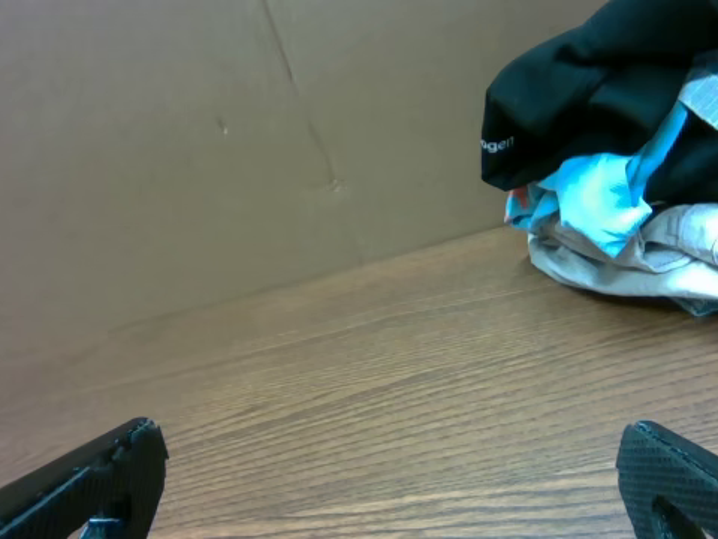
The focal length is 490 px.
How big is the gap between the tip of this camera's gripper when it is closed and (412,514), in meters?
0.23

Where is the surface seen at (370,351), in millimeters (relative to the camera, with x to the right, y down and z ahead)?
(12, 78, 465)

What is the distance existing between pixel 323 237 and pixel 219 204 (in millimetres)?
139

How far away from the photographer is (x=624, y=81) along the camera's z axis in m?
0.34

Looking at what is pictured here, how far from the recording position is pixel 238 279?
690 mm

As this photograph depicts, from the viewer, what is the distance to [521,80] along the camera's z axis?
0.37 metres

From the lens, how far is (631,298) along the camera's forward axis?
395 millimetres

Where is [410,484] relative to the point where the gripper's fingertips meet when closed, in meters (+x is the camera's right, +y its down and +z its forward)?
(0.028, 0.105, 0.218)

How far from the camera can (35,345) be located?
2.603 feet

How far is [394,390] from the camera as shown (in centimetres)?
40.2

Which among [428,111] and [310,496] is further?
[428,111]

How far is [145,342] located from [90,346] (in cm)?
12.3

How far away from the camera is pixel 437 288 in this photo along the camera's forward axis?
1.739 feet

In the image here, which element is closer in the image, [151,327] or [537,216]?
[537,216]

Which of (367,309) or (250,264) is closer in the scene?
(367,309)

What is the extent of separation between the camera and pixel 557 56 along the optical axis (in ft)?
1.15

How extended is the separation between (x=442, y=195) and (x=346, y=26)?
0.22 meters

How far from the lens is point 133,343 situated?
2.239ft

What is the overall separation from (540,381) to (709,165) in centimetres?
18.4

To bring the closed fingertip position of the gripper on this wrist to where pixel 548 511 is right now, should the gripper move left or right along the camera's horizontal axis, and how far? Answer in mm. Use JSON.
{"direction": "right", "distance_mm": 99}

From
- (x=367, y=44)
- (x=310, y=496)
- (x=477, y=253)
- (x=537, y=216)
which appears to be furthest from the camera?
(x=477, y=253)

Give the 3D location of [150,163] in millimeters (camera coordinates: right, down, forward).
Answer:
(-255, -130, 612)

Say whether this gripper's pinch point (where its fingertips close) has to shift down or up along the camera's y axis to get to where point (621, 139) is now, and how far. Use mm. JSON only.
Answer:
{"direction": "up", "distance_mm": 131}

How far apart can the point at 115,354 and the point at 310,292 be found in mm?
280

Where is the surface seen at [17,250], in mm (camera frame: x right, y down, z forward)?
(-473, -26, 701)

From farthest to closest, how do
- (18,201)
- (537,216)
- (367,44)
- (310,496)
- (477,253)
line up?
(18,201)
(477,253)
(367,44)
(537,216)
(310,496)

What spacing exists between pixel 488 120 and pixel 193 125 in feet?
1.16
